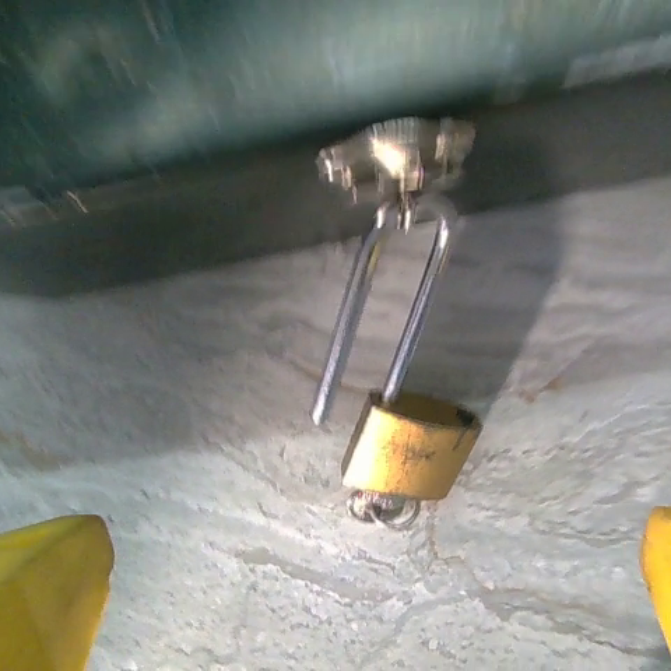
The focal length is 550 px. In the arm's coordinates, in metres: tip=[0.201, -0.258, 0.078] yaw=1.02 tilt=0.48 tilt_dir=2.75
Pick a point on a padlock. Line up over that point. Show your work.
Padlock: at (408, 445)
Where the gripper would land: (387, 480)
Error right in the image ~ 0.006 m
Error up in the image ~ 0.009 m
Image right, in the arm's axes = (cos(yaw), sin(yaw)) = (cos(1.02), sin(1.02)) = (0.523, 0.852)
Image up, in the arm's axes = (-sin(yaw), cos(yaw)) = (-0.852, 0.523)
Move = error right * image right + error up * image up = 0.006 * (0.523, 0.852) + 0.009 * (-0.852, 0.523) = (-0.005, 0.010) m
Target = tip + move = (0.201, -0.258) + (-0.005, 0.010) = (0.196, -0.248) m
Length of the move = sqrt((-0.005)**2 + 0.010**2) = 0.011 m
Lined up before the move (within 0.02 m)? 0.011 < 0.02, so yes
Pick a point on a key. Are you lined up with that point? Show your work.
Key: at (382, 508)
Where the gripper would land: (387, 480)
Error right in the image ~ -0.002 m
Error up in the image ~ -0.012 m
Image right, in the arm's axes = (cos(yaw), sin(yaw)) = (cos(1.02), sin(1.02)) = (0.523, 0.852)
Image up, in the arm's axes = (-sin(yaw), cos(yaw)) = (-0.852, 0.523)
Move = error right * image right + error up * image up = -0.002 * (0.523, 0.852) + (-0.012) * (-0.852, 0.523) = (0.009, -0.008) m
Target = tip + move = (0.201, -0.258) + (0.009, -0.008) = (0.210, -0.266) m
Length of the move = sqrt(0.009**2 + (-0.008)**2) = 0.012 m
Lined up (within 0.02 m)? 0.012 < 0.02, so yes
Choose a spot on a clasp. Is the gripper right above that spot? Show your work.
Clasp: at (393, 151)
Where the gripper would land: (387, 480)
Error right in the image ~ 0.004 m
Error up in the image ~ 0.062 m
Image right, in the arm's axes = (cos(yaw), sin(yaw)) = (cos(1.02), sin(1.02)) = (0.523, 0.852)
Image up, in the arm's axes = (-sin(yaw), cos(yaw)) = (-0.852, 0.523)
Move = error right * image right + error up * image up = 0.004 * (0.523, 0.852) + 0.062 * (-0.852, 0.523) = (-0.051, 0.036) m
Target = tip + move = (0.201, -0.258) + (-0.051, 0.036) = (0.150, -0.222) m
Length of the move = sqrt((-0.051)**2 + 0.036**2) = 0.062 m
Lined up (within 0.02 m)? 0.062 >= 0.02, so no
